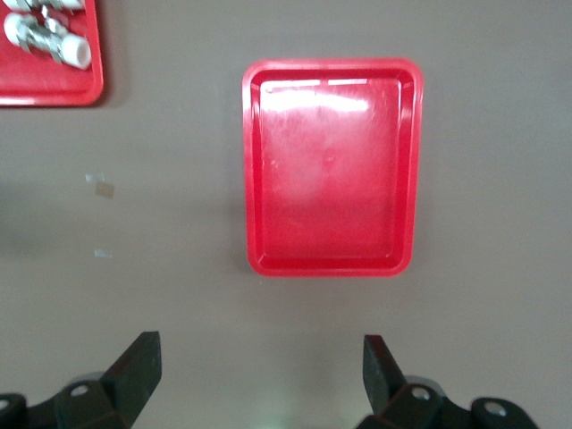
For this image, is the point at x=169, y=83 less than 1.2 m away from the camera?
yes
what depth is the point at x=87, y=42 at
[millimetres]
500 mm
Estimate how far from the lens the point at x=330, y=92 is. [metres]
0.529 m
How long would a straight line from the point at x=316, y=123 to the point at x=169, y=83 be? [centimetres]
23.7 cm
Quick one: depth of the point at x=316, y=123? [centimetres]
54.1 cm
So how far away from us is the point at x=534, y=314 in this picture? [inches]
23.7 in
